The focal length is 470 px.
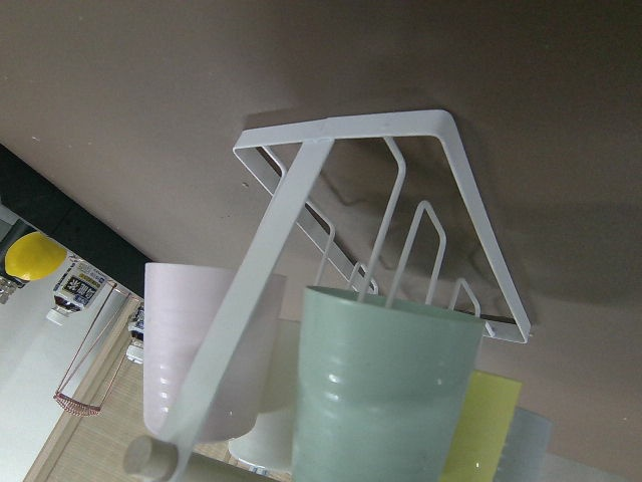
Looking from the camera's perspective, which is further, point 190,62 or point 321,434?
point 190,62

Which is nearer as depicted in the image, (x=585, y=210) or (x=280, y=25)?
(x=280, y=25)

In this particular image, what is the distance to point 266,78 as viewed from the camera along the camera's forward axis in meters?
0.23

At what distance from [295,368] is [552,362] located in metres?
0.25

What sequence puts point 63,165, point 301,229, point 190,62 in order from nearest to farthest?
point 190,62 < point 301,229 < point 63,165

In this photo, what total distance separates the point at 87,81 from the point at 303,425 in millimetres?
253

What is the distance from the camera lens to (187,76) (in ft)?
0.83

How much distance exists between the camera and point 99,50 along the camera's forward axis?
0.865ft

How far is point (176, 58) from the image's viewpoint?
0.801ft

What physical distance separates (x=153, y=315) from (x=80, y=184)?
31.5 centimetres

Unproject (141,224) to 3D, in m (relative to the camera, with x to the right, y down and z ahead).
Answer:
(-0.197, -0.021, 0.513)

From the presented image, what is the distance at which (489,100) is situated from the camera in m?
0.19

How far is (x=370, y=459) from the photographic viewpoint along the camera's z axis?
0.535 ft

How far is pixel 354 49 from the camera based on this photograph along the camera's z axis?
19.4 centimetres

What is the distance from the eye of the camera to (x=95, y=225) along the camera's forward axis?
0.56 meters

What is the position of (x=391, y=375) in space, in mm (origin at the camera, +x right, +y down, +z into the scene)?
(24, 45, 160)

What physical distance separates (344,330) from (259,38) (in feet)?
0.44

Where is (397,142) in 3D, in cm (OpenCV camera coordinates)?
(3.8, -5.1, 23.3)

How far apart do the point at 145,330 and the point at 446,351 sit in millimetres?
148

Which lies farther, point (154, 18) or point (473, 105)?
point (154, 18)

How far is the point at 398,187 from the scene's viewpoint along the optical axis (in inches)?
8.70

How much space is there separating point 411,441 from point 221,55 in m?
0.19

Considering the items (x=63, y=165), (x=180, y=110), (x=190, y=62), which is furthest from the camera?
(x=63, y=165)
